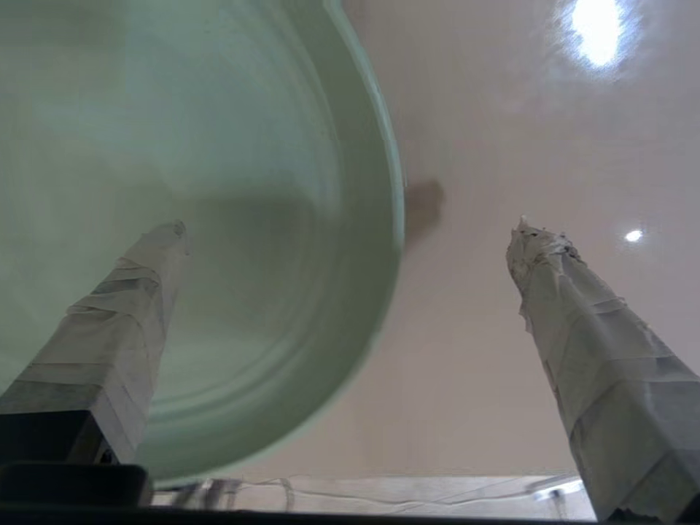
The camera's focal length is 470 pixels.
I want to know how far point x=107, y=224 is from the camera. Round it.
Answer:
Roughly 0.20 m
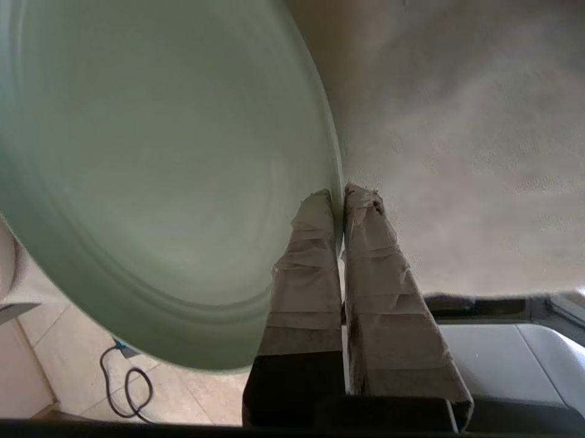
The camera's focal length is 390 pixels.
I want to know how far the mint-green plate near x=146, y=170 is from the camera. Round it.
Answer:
Roughly 0.20 m
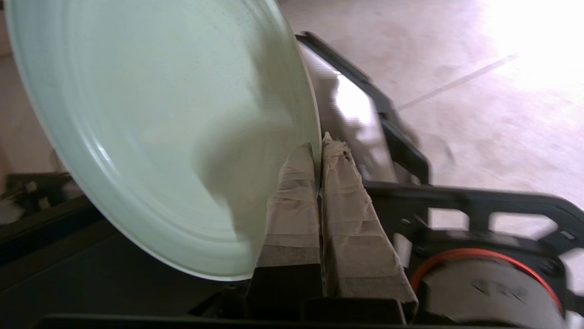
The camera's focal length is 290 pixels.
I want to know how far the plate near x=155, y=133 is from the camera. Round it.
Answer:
Roughly 0.20 m
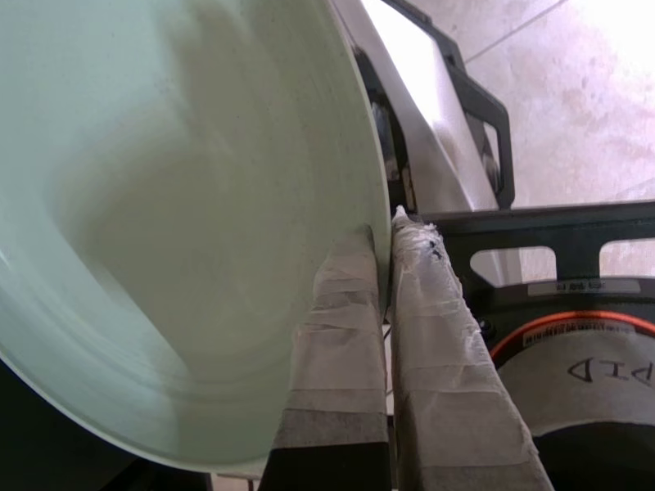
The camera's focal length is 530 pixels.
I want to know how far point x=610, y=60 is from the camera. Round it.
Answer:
Roughly 0.89 m
